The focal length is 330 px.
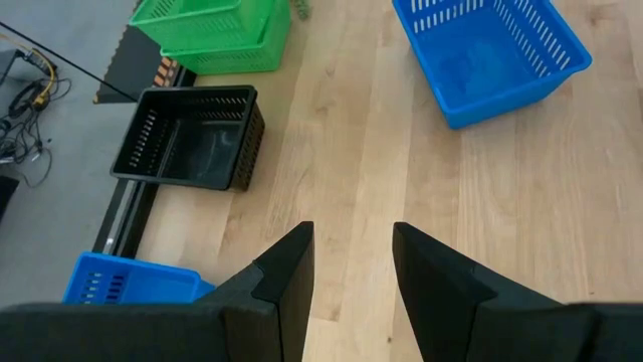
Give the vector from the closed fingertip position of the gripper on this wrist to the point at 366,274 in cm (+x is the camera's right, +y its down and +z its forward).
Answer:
(2.8, 6.2, 18.4)

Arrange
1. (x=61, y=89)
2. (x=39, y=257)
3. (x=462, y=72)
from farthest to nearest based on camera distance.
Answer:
(x=61, y=89) → (x=39, y=257) → (x=462, y=72)

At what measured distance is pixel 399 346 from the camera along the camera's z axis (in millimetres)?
265

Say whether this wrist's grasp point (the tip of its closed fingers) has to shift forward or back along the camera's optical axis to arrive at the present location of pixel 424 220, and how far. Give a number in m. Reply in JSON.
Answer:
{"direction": "forward", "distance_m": 0.184}

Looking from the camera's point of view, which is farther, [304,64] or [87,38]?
[87,38]

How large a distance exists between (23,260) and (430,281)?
218.8 centimetres

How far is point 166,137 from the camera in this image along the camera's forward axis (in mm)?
404

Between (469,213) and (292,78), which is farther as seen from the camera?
(292,78)

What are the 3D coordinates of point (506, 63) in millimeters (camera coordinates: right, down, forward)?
(181, -120, 320)

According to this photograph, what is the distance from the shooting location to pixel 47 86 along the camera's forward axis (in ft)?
6.681

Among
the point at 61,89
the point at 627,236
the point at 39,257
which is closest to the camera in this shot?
the point at 627,236

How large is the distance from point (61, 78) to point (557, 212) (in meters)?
2.691

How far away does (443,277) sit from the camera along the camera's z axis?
0.069 meters

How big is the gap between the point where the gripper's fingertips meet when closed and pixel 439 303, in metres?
0.042

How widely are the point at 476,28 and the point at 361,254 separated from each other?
26.8 cm

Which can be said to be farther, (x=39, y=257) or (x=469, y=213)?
(x=39, y=257)

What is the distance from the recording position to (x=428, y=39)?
356mm

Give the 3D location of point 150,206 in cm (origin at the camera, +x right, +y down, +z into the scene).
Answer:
(-21.1, 2.7, 39.3)

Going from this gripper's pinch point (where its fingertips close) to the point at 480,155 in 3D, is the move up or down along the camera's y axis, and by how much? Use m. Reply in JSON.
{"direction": "up", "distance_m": 0.046}

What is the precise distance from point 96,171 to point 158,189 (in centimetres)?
160.6

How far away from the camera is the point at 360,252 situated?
0.989 ft

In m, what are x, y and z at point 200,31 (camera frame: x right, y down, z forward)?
(-0.137, -0.169, 0.357)

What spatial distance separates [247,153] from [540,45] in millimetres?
292

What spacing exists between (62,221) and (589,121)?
2063 mm

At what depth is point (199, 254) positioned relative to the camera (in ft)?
1.156

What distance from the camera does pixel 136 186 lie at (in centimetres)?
38.5

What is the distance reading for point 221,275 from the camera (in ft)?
1.103
